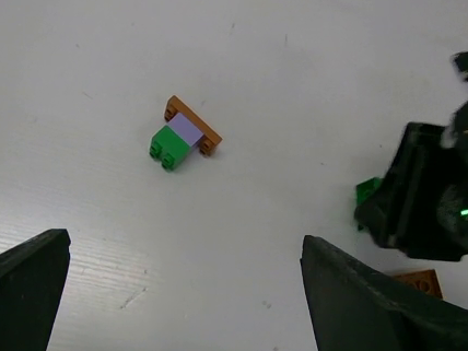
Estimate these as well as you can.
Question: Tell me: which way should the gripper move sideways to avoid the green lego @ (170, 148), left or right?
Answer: right

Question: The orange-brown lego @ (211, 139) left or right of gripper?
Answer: right

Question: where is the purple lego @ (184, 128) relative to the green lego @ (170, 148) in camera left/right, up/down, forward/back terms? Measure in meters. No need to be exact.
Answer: right 0.01, then up 0.02, then forward 0.01

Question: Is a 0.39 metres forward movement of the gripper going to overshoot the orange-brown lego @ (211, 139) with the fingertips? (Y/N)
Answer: Y

